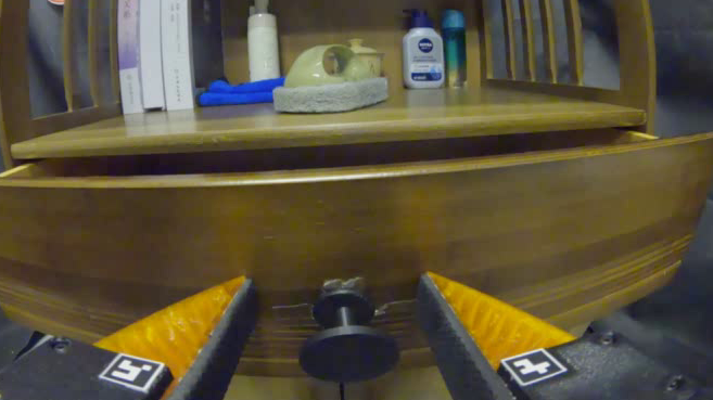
Operator: Answer this for the image: the spot at column 203, row 343 closer to the camera than the spot at column 479, row 63? (Y/N)
Robot: Y.
Operator: Check: the knob at column 347, row 345 nearer than 30cm to camera? (Y/N)
Robot: Y.
Operator: What depth does the camera see the spot at column 206, row 15 at? [centimeters] Round it.
Robot: 38cm.
Operator: How far off is the spot at column 478, row 105 from whoever took this picture? [centimeters] Round it.
Robot: 26cm.
Operator: Figure out whether the spot at column 595, row 160 or the spot at column 621, row 229 is nearer the camera.
Robot: The spot at column 595, row 160.
Operator: camera to the spot at column 329, row 245 distance pls
[centimeters] Round it.
Robot: 14cm.
